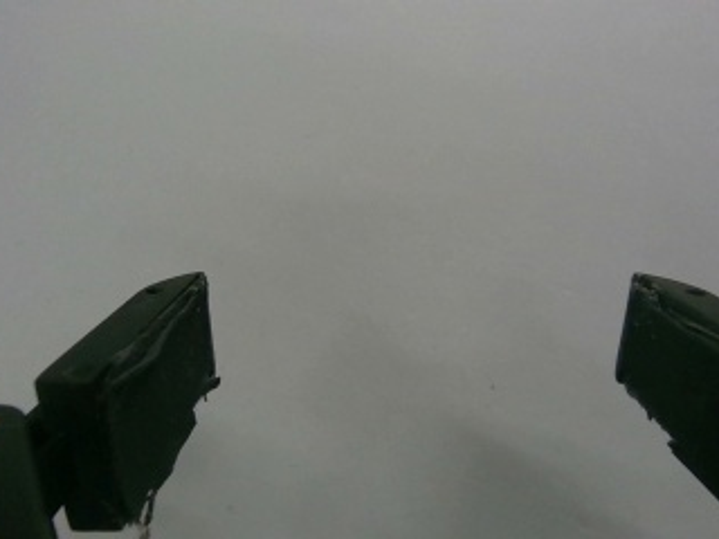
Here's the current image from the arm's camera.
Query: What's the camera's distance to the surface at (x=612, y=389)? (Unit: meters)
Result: Maybe 0.141 m.
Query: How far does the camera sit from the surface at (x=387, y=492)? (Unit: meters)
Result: Maybe 0.124 m.
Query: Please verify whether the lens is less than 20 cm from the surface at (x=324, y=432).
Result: yes
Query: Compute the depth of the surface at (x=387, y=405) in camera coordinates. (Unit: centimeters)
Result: The depth is 13.7 cm.
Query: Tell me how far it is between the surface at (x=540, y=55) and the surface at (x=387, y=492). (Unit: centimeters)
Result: Straight line: 21.2 cm.
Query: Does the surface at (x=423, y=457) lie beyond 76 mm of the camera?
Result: yes
